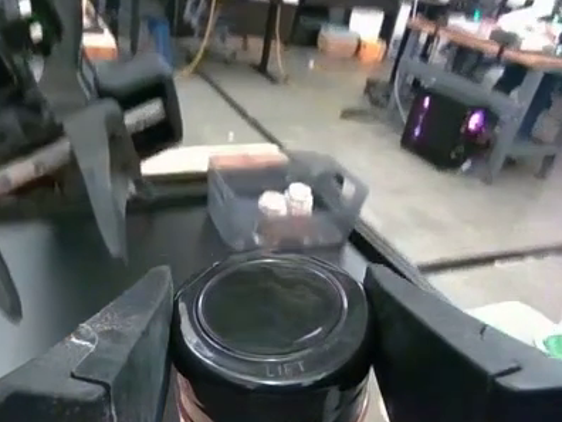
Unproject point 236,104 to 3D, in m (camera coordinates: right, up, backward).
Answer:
(-0.378, 0.880, -3.799)

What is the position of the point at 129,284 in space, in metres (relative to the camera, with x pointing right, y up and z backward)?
(-0.167, -0.081, -0.494)

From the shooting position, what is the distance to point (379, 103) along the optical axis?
421.2 centimetres

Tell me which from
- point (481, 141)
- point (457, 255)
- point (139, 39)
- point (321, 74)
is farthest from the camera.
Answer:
point (321, 74)

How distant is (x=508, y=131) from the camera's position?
3.147 metres

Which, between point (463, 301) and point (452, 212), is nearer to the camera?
point (463, 301)

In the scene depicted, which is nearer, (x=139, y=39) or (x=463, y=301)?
(x=463, y=301)

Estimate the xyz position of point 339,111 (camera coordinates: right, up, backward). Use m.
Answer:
(0.508, 0.881, -4.166)

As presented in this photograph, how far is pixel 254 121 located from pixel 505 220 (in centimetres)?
181.8

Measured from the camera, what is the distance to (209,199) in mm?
639

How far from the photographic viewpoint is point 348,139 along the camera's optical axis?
3.575 metres

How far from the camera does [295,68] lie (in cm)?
511.3

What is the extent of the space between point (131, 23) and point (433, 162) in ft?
8.837

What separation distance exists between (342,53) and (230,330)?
5.760m

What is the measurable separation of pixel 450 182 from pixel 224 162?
2.782m

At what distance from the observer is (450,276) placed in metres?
2.202

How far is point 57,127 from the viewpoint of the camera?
0.762ft

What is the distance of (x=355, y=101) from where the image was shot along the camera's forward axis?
448.6 cm

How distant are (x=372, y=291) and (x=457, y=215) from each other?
2.844m

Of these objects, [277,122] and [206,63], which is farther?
[206,63]

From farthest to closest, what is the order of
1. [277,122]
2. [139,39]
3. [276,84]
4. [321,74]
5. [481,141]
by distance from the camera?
[321,74] > [276,84] > [139,39] > [277,122] > [481,141]

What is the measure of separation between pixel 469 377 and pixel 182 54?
4572 mm

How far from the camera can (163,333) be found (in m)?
0.086
